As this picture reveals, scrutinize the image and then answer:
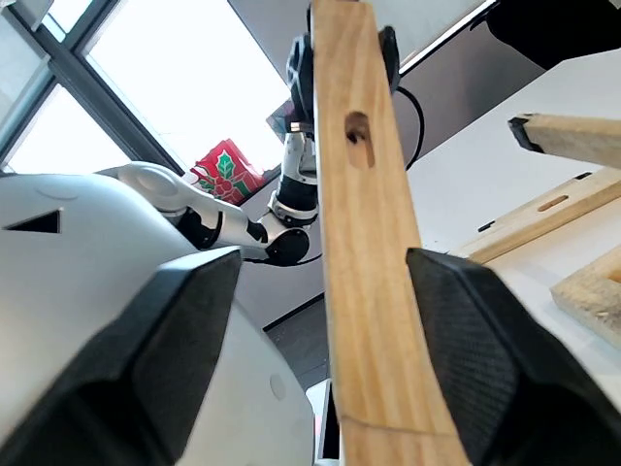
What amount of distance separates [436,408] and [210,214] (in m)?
0.32

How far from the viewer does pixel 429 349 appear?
88 millimetres

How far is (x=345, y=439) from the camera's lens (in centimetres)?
8.0

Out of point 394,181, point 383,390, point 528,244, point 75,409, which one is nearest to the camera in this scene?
point 75,409

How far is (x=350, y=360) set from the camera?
90mm

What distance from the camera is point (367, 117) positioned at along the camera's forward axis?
14.1 cm

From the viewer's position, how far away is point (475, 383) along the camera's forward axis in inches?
2.48

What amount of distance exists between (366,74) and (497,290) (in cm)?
13.6

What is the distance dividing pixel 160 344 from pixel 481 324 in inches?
2.56

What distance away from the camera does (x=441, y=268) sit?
78 millimetres

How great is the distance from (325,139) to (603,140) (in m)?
0.14

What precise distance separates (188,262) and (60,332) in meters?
0.11

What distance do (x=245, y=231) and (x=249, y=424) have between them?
0.814ft

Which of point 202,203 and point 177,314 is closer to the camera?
point 177,314

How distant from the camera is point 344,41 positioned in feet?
0.55

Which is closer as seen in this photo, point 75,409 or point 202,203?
point 75,409

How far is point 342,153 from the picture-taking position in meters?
0.13

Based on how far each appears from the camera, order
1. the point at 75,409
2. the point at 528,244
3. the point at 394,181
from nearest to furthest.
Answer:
the point at 75,409, the point at 394,181, the point at 528,244

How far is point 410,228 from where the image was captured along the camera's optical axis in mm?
114

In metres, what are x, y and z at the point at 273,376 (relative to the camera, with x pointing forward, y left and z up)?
(0.221, 0.031, -0.097)

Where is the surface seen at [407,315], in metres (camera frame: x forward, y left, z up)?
(0.096, -0.030, -0.022)

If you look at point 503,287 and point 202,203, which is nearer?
point 503,287

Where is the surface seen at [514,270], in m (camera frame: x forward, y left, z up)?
(0.315, -0.213, -0.025)
